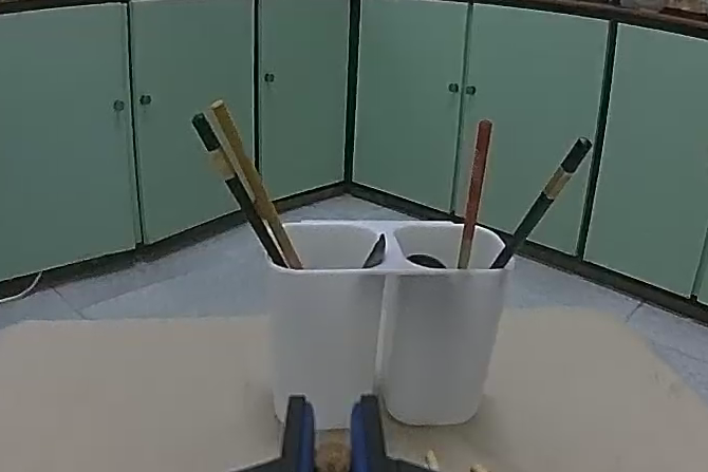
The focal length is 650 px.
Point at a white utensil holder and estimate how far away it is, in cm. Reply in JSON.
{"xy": [441, 315], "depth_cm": 39.0}
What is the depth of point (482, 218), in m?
2.027
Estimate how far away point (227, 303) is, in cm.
165.1
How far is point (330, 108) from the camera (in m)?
2.231
